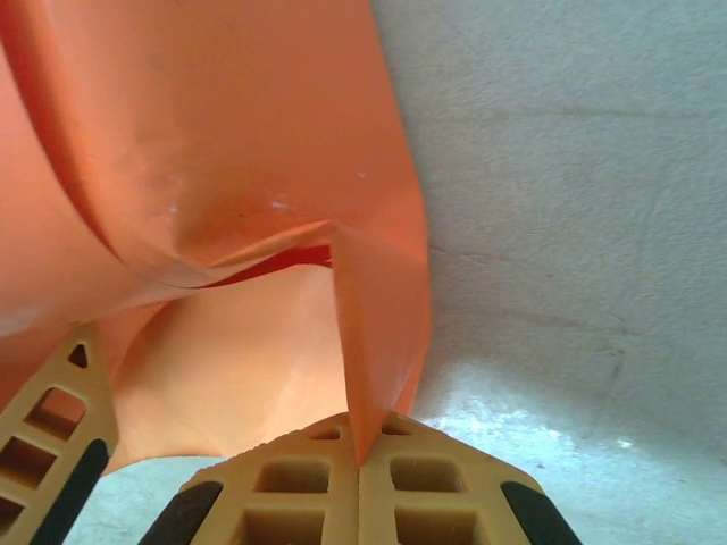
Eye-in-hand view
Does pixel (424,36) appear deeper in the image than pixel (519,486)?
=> yes
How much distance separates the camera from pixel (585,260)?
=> 9.4 cm
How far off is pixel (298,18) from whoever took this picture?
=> 9.7 cm
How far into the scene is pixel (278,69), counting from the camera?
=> 9.5 cm
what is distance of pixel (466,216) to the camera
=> 10.4 cm
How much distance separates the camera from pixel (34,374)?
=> 10.6 cm
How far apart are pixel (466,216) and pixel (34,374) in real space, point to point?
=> 10.9 cm
